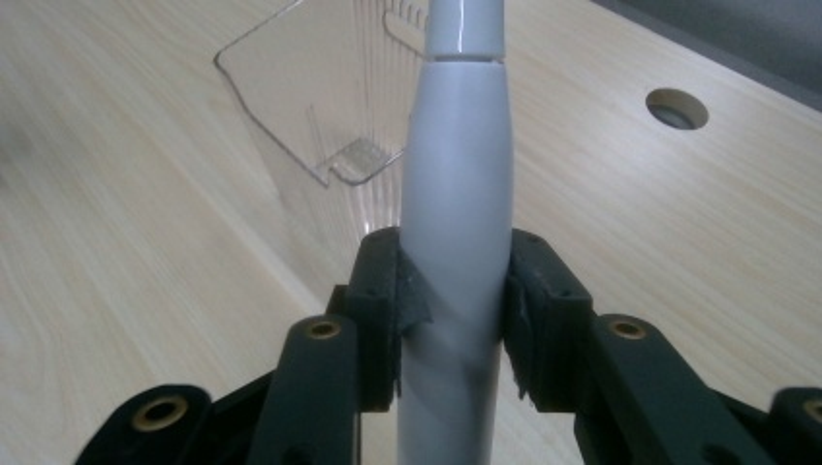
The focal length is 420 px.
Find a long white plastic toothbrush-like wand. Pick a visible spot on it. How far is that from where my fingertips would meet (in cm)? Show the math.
Where the fingertips would meet: pixel (443, 256), depth ≈ 11.2 cm
Long white plastic toothbrush-like wand: pixel (458, 175), depth ≈ 8.3 cm
Ahead = object depth - fingertip depth = 8.3 - 11.2 = -2.9 cm
Right of the fingertips ≈ 0.1 cm
Down from the fingertips ≈ -1.8 cm
Total distance = √(ahead² + right² + down²) = √((-2.9)² + 0.1² + (-1.8)²) = 3.4 cm
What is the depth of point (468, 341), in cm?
8.8
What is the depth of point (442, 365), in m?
0.089
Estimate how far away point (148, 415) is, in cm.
5.7
